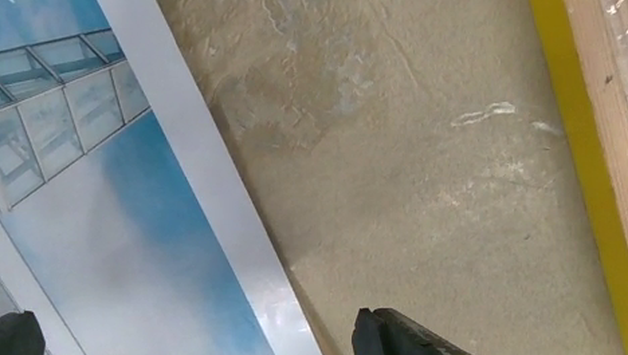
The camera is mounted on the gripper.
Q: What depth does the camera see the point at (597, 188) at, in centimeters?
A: Roughly 17.6 centimeters
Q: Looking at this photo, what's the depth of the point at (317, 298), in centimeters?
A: Roughly 18.5 centimeters
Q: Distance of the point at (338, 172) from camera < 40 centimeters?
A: Yes
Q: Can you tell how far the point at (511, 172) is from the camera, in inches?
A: Roughly 6.9 inches
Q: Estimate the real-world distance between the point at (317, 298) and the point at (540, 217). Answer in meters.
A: Roughly 0.070 meters
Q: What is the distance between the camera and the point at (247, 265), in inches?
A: Roughly 7.0 inches
